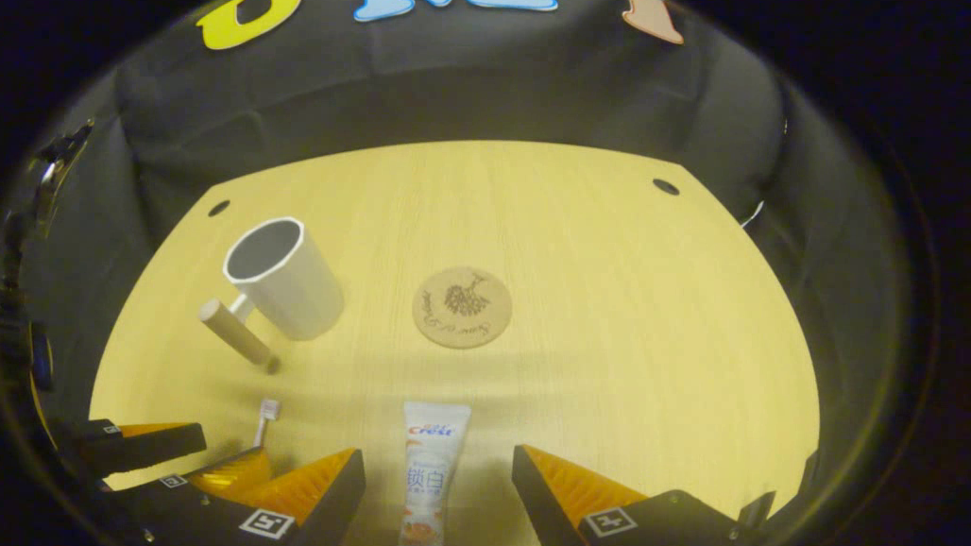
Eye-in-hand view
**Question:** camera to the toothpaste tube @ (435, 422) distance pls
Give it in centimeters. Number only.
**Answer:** 20.9

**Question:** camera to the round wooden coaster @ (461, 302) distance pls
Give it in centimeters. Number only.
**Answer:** 28.9

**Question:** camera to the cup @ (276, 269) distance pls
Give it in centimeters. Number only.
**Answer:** 19.4

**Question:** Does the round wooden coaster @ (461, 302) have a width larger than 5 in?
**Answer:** No.

